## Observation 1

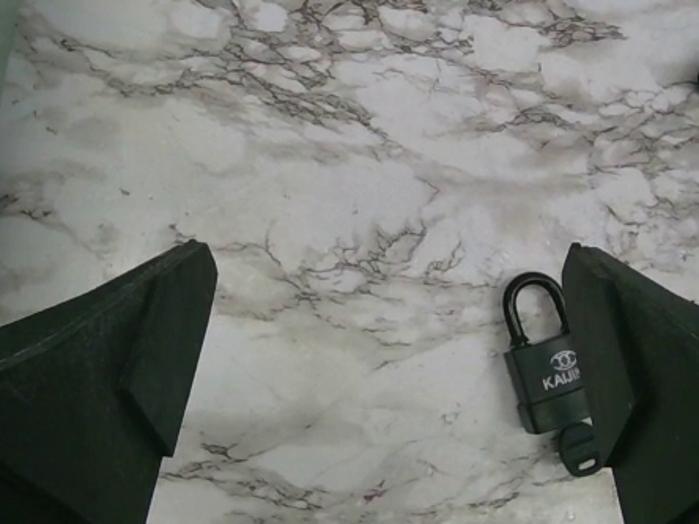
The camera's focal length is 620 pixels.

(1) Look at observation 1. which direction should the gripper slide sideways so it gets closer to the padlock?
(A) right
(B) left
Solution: (A)
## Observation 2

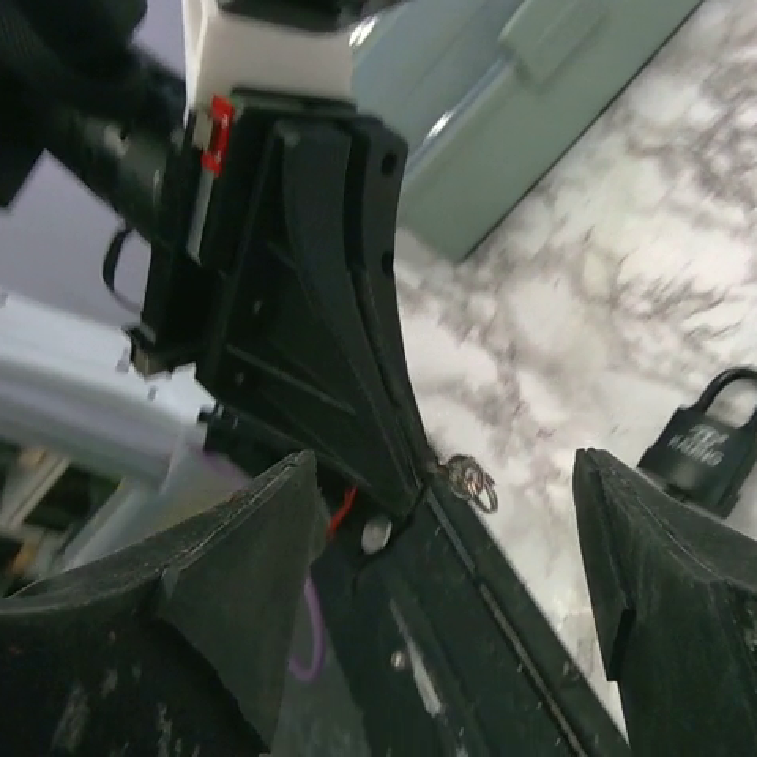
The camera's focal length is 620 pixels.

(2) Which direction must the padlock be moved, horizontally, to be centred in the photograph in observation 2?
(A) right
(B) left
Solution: (B)
